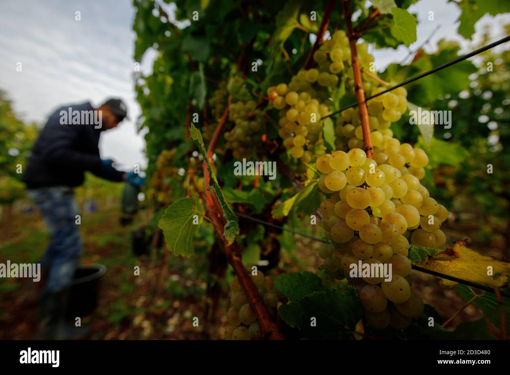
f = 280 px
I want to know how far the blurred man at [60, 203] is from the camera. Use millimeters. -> around 1825 millimeters
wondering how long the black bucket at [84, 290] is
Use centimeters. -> around 41.7 centimeters
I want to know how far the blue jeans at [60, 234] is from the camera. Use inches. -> around 72.1 inches
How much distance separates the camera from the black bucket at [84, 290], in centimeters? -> around 201.6 centimeters
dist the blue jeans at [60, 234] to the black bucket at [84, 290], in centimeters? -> around 47.3 centimeters
